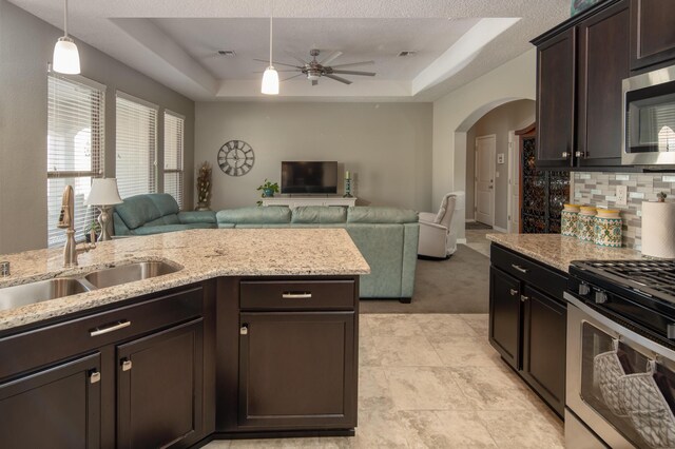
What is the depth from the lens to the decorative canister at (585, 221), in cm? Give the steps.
Opposite edges: (588, 205), (584, 240)
Real size across the view ≈ 22.0 cm
Apparent size = √((588 − 584)² + (240 − 205)²) = 35 px
Focal length ≈ 450 px
Distance = focal length × real size / apparent size = 450 × 22.0 / 35 = 282.9 cm
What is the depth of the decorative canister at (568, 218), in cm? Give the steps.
Opposite edges: (571, 203), (567, 236)
Real size across the view ≈ 21.9 cm
Apparent size = √((571 − 567)² + (236 − 203)²) = 33 px
Distance = focal length × real size / apparent size = 450 × 21.9 / 33 = 298.6 cm
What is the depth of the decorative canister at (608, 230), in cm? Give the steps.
Opposite edges: (608, 208), (608, 246)
Real size across the view ≈ 22.0 cm
Apparent size = 246 − 208 = 38 px
Distance = focal length × real size / apparent size = 450 × 22.0 / 38 = 260.5 cm
